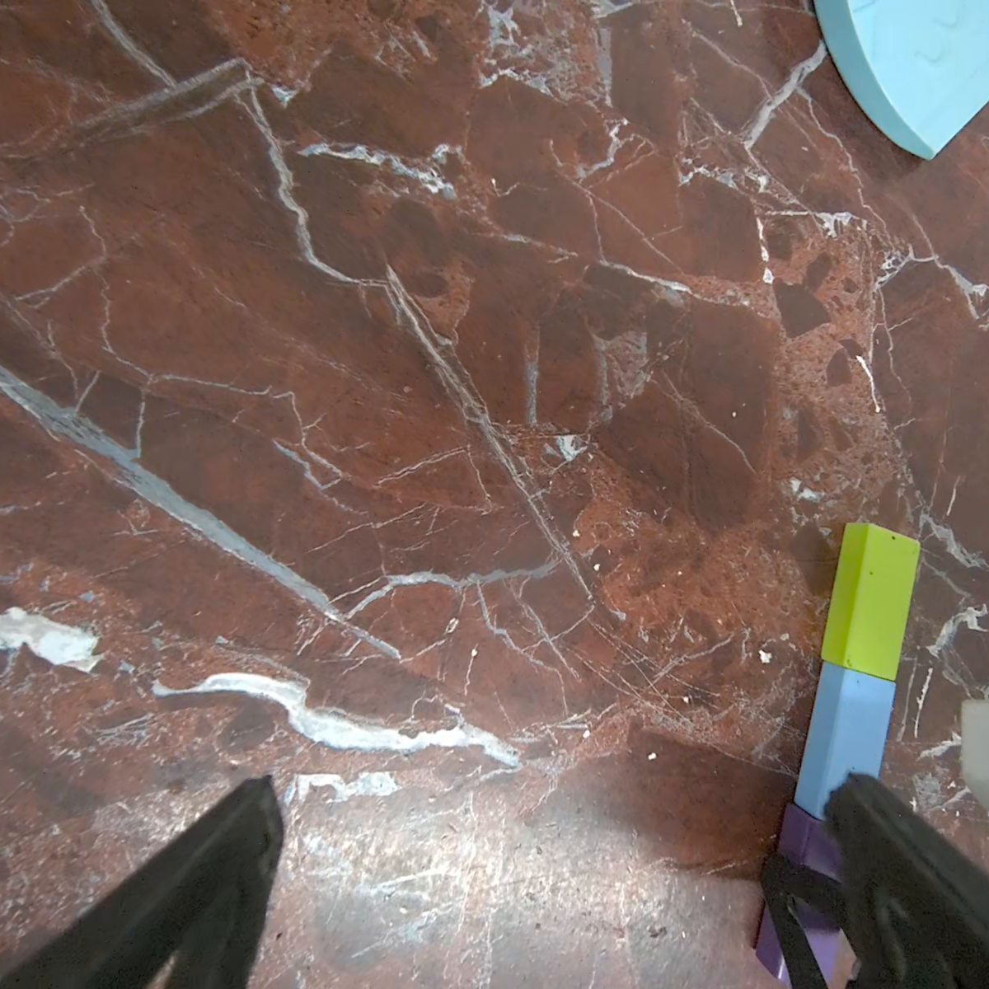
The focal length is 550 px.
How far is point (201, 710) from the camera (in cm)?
18.4
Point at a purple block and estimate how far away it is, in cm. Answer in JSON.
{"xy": [809, 846], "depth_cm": 23.0}
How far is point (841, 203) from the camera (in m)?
0.264
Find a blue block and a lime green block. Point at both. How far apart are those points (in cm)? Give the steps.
Blue block: pixel (853, 705), depth ≈ 23.9 cm
Lime green block: pixel (864, 633), depth ≈ 24.1 cm
Offset in the image plane ≈ 2.9 cm
Depth offset = 24.1 - 23.9 = 0.2 cm
Distance = √(offset in the image plane² + depth offset²) = √(2.9² + 0.2²) = 2.9 cm
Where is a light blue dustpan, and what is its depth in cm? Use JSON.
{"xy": [925, 56], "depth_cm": 27.7}
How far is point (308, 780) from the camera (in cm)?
19.2
